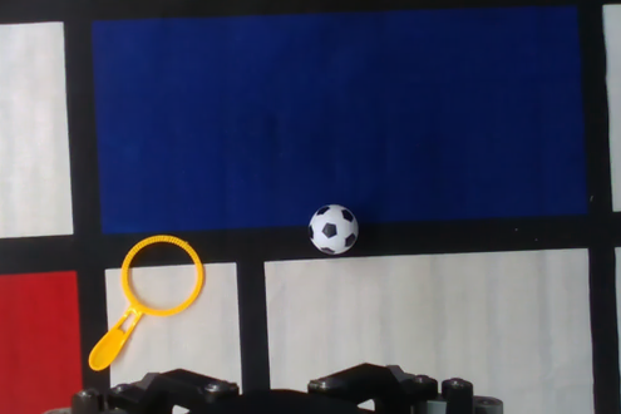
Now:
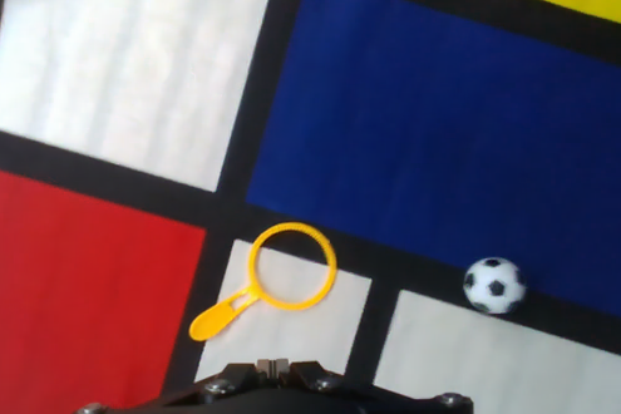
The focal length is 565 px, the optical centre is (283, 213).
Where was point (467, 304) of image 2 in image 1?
[321, 254]
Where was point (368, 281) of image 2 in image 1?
[233, 265]
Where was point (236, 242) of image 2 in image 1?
[107, 272]
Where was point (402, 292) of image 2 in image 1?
[265, 264]
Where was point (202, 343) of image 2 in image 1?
[106, 369]
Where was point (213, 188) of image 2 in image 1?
[71, 231]
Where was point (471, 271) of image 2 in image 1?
[310, 224]
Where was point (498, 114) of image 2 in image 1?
[291, 86]
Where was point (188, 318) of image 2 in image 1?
[86, 352]
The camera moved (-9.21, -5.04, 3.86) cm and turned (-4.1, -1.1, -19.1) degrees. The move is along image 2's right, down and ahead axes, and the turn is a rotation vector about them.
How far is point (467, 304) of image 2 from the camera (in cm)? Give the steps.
Same point in image 1: (321, 254)
Lens distortion: small
Without the rotation = (321, 254) rotated by (4.1, 1.1, 19.1) degrees = (323, 226)
Shift in x = 323 - 467 = -144 px
Pixels from centre = 323 - 283 = 40 px
Depth = (focal length * move right - pixels from centre * move ahead) / shift = (565 * (-9.21) - 40 * 3.86) / (-144) = (-5203.65 - 154.4) / (-144) = -5358.05 / (-144) = 37.2 cm
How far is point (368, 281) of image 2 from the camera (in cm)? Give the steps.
Same point in image 1: (233, 265)
Lens distortion: small
Without the rotation = (233, 265) rotated by (4.1, 1.1, 19.1) degrees = (236, 208)
Shift in x = 236 - 368 = -132 px
Pixels from centre = 236 - 283 = -47 px
Depth = (focal length * move right - pixels from centre * move ahead) / shift = (565 * (-9.21) - (-47) * 3.86) / (-132) = (-5203.65 - (-181.42)) / (-132) = -5022.23 / (-132) = 38.0 cm
